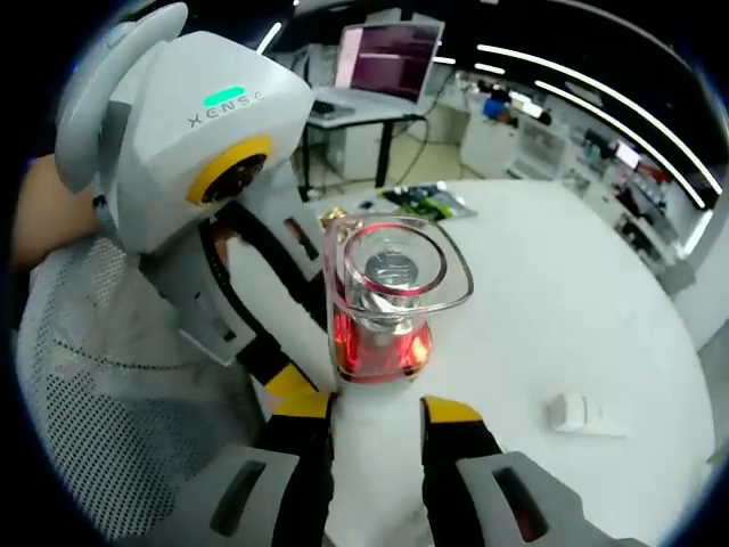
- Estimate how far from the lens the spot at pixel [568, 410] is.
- about 15.9 centimetres
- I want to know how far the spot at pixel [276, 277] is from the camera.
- about 26.7 centimetres
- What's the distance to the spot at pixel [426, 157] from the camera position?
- about 269.1 centimetres
